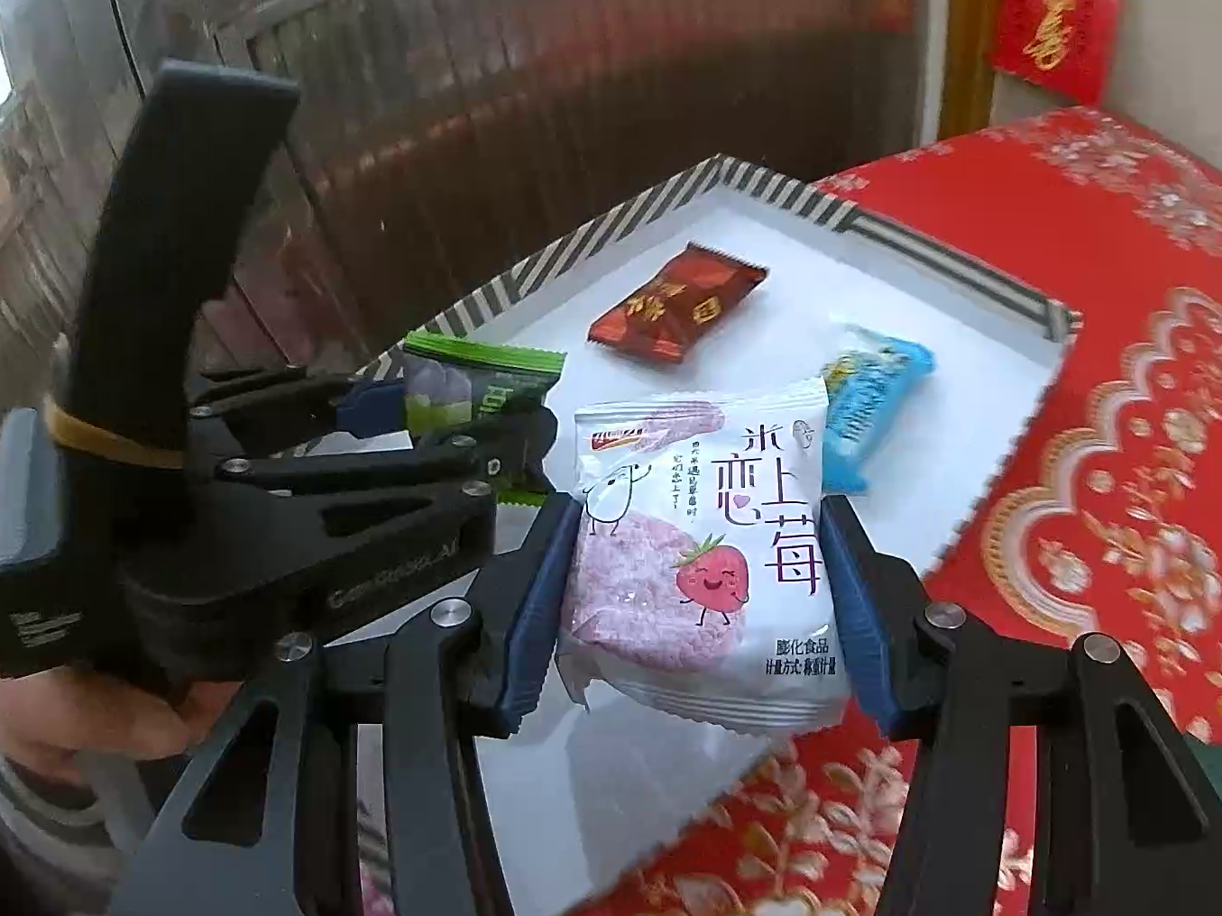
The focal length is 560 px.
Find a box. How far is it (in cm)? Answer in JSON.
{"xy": [611, 221], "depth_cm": 28.5}
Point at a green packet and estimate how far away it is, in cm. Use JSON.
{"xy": [487, 384], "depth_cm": 17.0}
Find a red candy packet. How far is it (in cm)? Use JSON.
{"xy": [675, 306], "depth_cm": 24.3}
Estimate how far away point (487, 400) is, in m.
0.17
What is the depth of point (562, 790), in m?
0.14
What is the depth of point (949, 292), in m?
0.24
